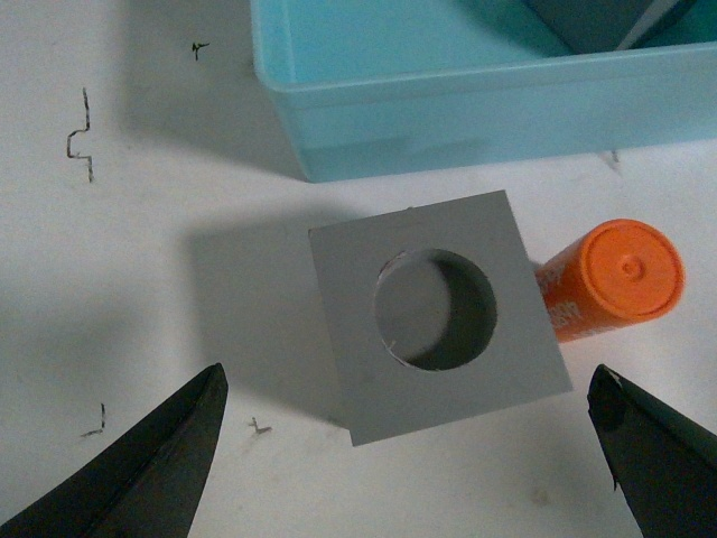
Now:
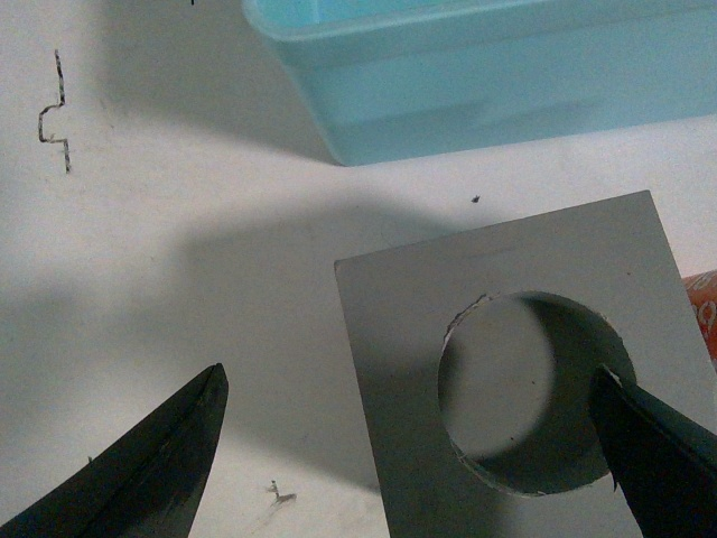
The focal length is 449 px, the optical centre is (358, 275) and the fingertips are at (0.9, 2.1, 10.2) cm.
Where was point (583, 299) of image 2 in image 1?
[464, 254]
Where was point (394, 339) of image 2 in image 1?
[346, 277]
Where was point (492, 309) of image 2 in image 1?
[411, 266]
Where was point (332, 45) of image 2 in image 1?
[309, 96]
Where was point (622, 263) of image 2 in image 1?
[487, 233]
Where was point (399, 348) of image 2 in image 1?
[349, 283]
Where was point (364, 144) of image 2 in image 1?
[327, 165]
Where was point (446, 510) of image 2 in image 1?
[379, 383]
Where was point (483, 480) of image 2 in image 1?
[402, 362]
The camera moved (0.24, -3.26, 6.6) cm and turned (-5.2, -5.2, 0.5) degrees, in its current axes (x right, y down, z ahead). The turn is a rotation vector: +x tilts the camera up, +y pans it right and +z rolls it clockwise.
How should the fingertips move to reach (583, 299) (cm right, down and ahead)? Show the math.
In image 1: (464, 254)
Lens distortion: small
Without the rotation = (464, 254) rotated by (5.2, 5.2, -0.5) degrees = (509, 211)
Disparity in y = 211 − 299 = -88 px
Pixels from centre = 211 − 275 = -64 px
Depth = (focal length × move down − pixels from centre × move ahead) / disparity = (449 × (-3.26) − (-64) × 6.6) / (-88) = (-1463.74 − (-422.4)) / (-88) = -1041.34 / (-88) = 11.8 cm
Right of the camera = (x − centre x) × depth / focal length = (583 − 358) × 11.8 / 449 = 5.9 cm
Down from the camera = (y − centre y) × depth / focal length = (299 − 275) × 11.8 / 449 = 0.6 cm
From the fingertips = (right, down, depth) − fingertips = (5.9, 0.6, 11.8) − (0.9, 2.1, 10.2) = (5.0, -1.5, 1.6) cm
Between the fingers? no
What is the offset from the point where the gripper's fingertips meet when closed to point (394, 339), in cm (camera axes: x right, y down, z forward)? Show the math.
In image 1: (346, 277)
Lens distortion: small
Without the rotation = (346, 277) rotated by (5.2, 5.2, -0.5) degrees = (387, 236)
Disparity in y = 236 − 339 = -103 px
Pixels from centre = 236 − 275 = -39 px
Depth = (focal length × move down − pixels from centre × move ahead) / disparity = (449 × (-3.26) − (-39) × 6.6) / (-103) = (-1463.74 − (-257.4)) / (-103) = -1206.34 / (-103) = 11.7 cm
Right of the camera = (x − centre x) × depth / focal length = (394 − 358) × 11.7 / 449 = 0.9 cm
Down from the camera = (y − centre y) × depth / focal length = (339 − 275) × 11.7 / 449 = 1.7 cm
From the fingertips = (right, down, depth) − fingertips = (0.9, 1.7, 11.7) − (0.9, 2.1, 10.2) = (0.0, -0.4, 1.5) cm
Between the fingers? no
